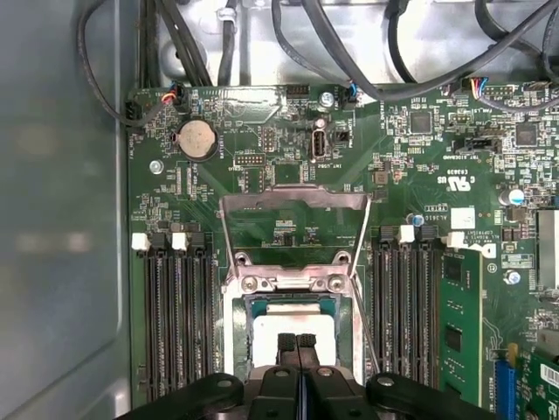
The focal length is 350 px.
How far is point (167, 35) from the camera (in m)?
0.206
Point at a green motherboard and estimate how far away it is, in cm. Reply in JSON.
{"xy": [268, 179], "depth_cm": 19.1}
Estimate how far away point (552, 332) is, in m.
0.162
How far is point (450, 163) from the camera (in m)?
0.189
